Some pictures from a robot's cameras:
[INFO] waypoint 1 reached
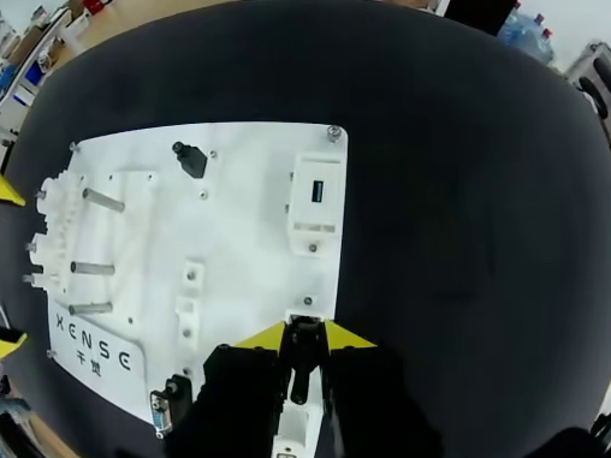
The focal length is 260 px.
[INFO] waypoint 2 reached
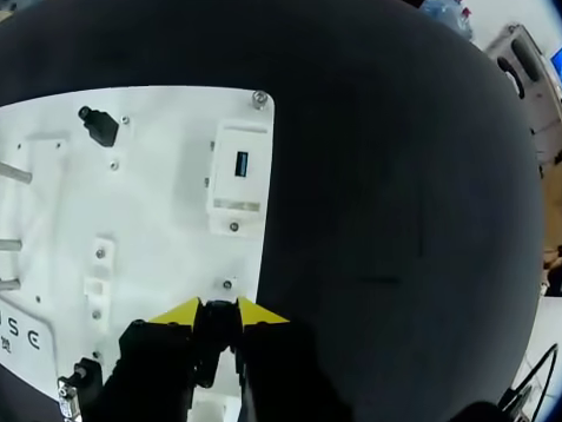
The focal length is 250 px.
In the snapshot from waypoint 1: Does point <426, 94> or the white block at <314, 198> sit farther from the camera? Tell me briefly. point <426, 94>
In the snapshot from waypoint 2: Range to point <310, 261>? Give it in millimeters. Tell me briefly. Close to 139 millimeters.
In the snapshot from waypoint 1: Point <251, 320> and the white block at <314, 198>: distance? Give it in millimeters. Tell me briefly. About 80 millimeters, straight-line.
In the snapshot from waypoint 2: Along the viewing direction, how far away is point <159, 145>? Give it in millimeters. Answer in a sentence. It's about 128 millimeters away.
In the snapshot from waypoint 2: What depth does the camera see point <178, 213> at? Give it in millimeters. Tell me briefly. Roughly 124 millimeters.
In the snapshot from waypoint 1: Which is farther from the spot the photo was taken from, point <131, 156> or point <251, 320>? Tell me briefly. Point <131, 156>, I'd say.
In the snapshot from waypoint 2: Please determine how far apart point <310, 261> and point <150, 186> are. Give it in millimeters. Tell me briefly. approx 99 millimeters
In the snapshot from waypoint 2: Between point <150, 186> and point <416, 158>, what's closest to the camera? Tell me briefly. Closer: point <150, 186>
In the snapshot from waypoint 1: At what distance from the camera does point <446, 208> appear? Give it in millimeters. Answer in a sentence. That's 155 millimeters.
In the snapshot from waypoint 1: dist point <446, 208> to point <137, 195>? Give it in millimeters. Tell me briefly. Just about 227 millimeters.
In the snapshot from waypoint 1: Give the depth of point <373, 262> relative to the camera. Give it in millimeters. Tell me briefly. 152 millimeters from the camera.
